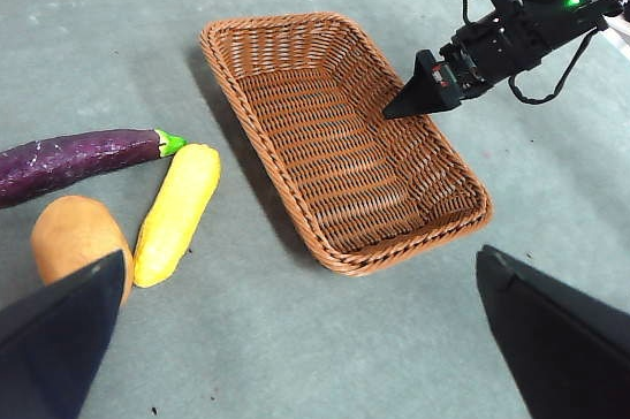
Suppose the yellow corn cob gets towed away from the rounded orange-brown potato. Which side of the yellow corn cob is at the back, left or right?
left

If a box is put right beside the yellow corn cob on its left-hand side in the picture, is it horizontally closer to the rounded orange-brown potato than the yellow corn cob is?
yes

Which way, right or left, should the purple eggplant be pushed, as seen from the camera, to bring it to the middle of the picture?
right

